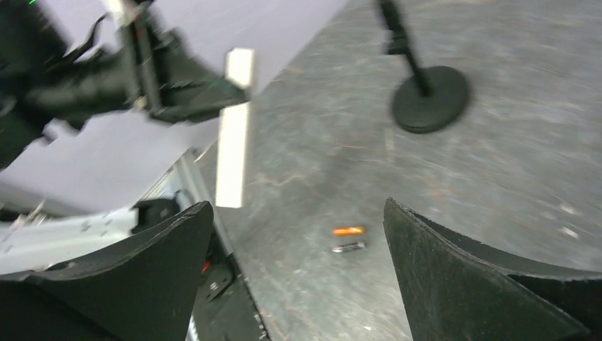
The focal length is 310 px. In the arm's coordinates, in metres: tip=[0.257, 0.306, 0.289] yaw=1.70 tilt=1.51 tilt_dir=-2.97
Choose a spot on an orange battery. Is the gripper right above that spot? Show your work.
Orange battery: at (352, 230)
Where the gripper would land: (426, 306)
Error right in the picture ~ -0.074 m
Error up in the picture ~ 0.105 m
Picture right, in the arm's axes = (cos(yaw), sin(yaw)) = (cos(1.70), sin(1.70)) = (-0.129, 0.992)
Picture up, in the arm's axes = (-sin(yaw), cos(yaw)) = (-0.992, -0.129)
Move = error right * picture right + error up * picture up = -0.074 * (-0.129, 0.992) + 0.105 * (-0.992, -0.129) = (-0.095, -0.087) m
Target = tip + move = (0.257, 0.306) + (-0.095, -0.087) = (0.162, 0.219) m
Distance to move = sqrt((-0.095)**2 + (-0.087)**2) = 0.129 m
Lined up (within 0.02 m)? 0.129 >= 0.02, so no
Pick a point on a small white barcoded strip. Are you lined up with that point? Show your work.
Small white barcoded strip: at (237, 114)
Where the gripper would land: (426, 306)
Error right in the picture ~ -0.090 m
Error up in the picture ~ 0.143 m
Picture right, in the arm's axes = (cos(yaw), sin(yaw)) = (cos(1.70), sin(1.70)) = (-0.129, 0.992)
Picture up, in the arm's axes = (-sin(yaw), cos(yaw)) = (-0.992, -0.129)
Move = error right * picture right + error up * picture up = -0.090 * (-0.129, 0.992) + 0.143 * (-0.992, -0.129) = (-0.130, -0.108) m
Target = tip + move = (0.257, 0.306) + (-0.130, -0.108) = (0.127, 0.198) m
Distance to move = sqrt((-0.130)**2 + (-0.108)**2) = 0.169 m
Lined up (within 0.02 m)? 0.169 >= 0.02, so no
